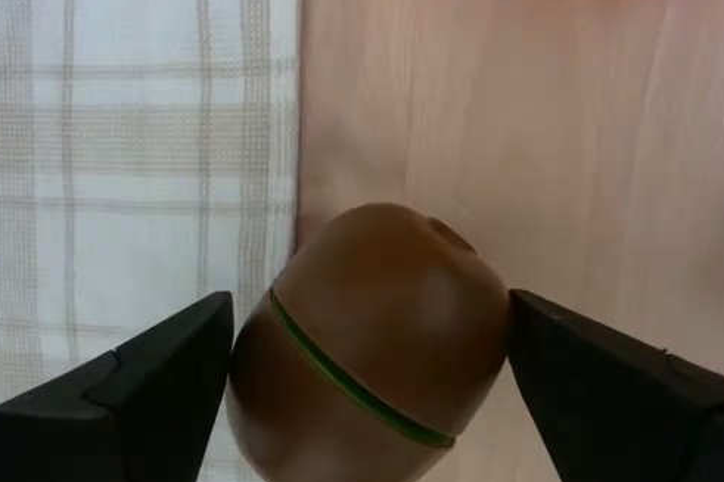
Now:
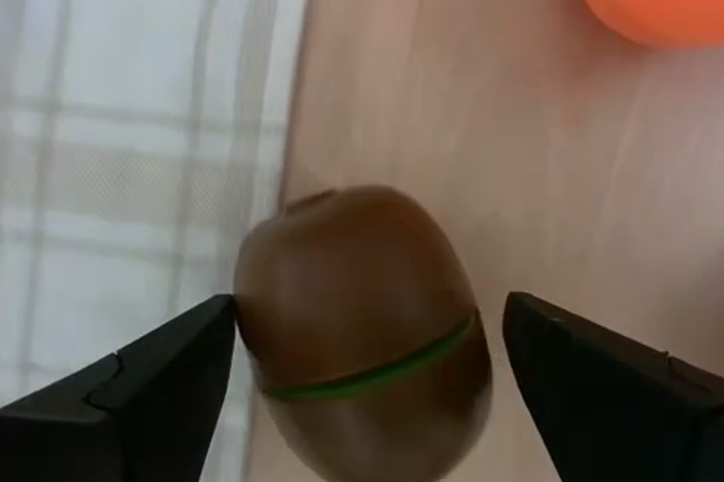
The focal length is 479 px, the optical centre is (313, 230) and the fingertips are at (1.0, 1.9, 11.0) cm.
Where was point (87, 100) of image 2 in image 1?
[101, 61]
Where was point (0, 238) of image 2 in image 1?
[36, 206]
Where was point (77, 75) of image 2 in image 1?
[89, 38]
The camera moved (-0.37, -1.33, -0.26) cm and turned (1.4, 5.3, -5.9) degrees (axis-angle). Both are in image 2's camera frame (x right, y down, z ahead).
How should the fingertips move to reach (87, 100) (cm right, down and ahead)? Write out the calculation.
In image 1: (101, 61)
Lens distortion: small
With the camera's turn undone = (101, 61) rotated by (-1.4, -5.3, 5.9) degrees = (67, 43)
Shift in y = 43 − 100 = -57 px
Pixels from centre = 43 − 230 = -187 px
Depth = (focal length × move down − pixels from centre × move ahead) ÷ shift = (479 × (-1.33) − (-187) × (-0.26)) ÷ (-57) = (-637.07 − 48.62) ÷ (-57) = -685.69 ÷ (-57) = 12.0 cm
Right of the camera = (x − centre x) × depth ÷ focal length = (87 − 313) × 12.0 ÷ 479 = -5.7 cm
Down from the camera = (y − centre y) × depth ÷ focal length = (100 − 230) × 12.0 ÷ 479 = -3.3 cm
From the fingertips = (right, down, depth) − fingertips = (-5.7, -3.3, 12.0) − (1.0, 1.9, 11.0) = (-6.7, -5.2, 1.0) cm
Is that point where the fingertips would close? no
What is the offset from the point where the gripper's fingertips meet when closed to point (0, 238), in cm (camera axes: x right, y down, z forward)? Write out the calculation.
In image 1: (36, 206)
Lens distortion: small
With the camera's turn undone = (36, 206) rotated by (-1.4, -5.3, 5.9) degrees = (-22, 184)
Shift in y = 184 − 238 = -54 px
Pixels from centre = 184 − 230 = -46 px
Depth = (focal length × move down − pixels from centre × move ahead) ÷ shift = (479 × (-1.33) − (-46) × (-0.26)) ÷ (-54) = (-637.07 − 11.96) ÷ (-54) = -649.03 ÷ (-54) = 12.0 cm
Right of the camera = (x − centre x) × depth ÷ focal length = (0 − 313) × 12.0 ÷ 479 = -7.8 cm
Down from the camera = (y − centre y) × depth ÷ focal length = (238 − 230) × 12.0 ÷ 479 = 0.2 cm
From the fingertips = (right, down, depth) − fingertips = (-7.8, 0.2, 12.0) − (1.0, 1.9, 11.0) = (-8.8, -1.7, 1.0) cm
Is that point where the fingertips would close? no
